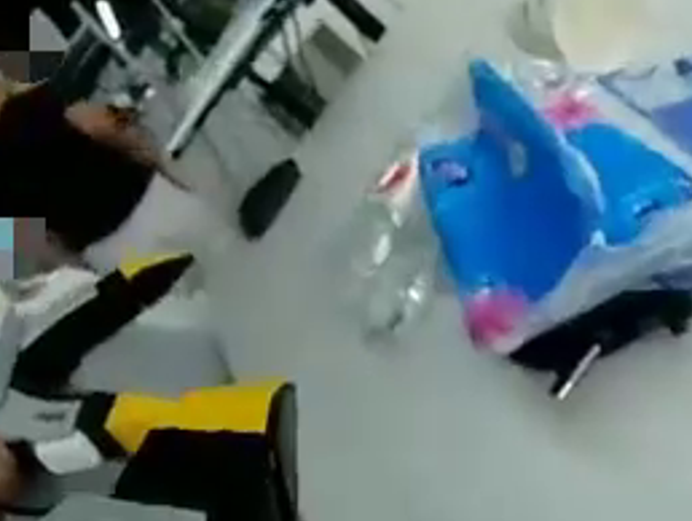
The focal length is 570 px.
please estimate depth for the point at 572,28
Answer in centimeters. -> 27.5 centimeters.
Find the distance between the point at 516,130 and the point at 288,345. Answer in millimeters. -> 279 millimeters.
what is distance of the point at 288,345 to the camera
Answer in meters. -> 0.450 meters.
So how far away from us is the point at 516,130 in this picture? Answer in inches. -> 9.0 inches.
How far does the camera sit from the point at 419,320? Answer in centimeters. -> 33.0 centimeters.
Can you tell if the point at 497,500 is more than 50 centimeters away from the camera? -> Nope.
